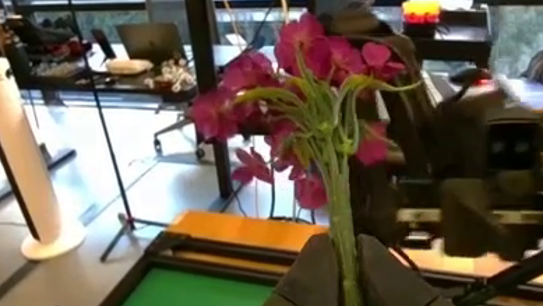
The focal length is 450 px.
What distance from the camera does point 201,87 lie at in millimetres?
1086

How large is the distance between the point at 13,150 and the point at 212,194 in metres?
1.06

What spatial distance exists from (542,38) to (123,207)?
2.96 metres

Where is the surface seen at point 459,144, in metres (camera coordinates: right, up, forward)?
(0.186, 0.008, 0.435)

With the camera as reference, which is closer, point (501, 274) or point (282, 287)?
point (282, 287)

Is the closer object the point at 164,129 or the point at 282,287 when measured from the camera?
the point at 282,287

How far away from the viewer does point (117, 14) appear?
3.44 m

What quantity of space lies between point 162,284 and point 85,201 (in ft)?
7.03

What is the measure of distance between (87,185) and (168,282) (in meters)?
2.34

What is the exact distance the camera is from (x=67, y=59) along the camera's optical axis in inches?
92.63

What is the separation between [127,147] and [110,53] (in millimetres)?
1121

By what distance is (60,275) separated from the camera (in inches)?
83.21

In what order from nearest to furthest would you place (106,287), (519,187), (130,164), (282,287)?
(282,287), (519,187), (106,287), (130,164)

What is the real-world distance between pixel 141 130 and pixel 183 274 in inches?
117.61

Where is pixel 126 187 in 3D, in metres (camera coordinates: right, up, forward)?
(-0.884, -0.217, 2.818)

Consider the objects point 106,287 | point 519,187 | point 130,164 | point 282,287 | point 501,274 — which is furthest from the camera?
point 130,164

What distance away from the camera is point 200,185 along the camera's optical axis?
2.82 metres

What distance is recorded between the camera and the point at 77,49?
2475 mm

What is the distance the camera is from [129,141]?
344.3 cm

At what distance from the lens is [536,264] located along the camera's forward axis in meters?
0.56

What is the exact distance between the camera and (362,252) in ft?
0.30

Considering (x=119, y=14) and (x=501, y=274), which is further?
(x=119, y=14)

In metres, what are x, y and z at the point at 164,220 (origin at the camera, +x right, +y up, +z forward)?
(-0.582, -0.368, 2.489)
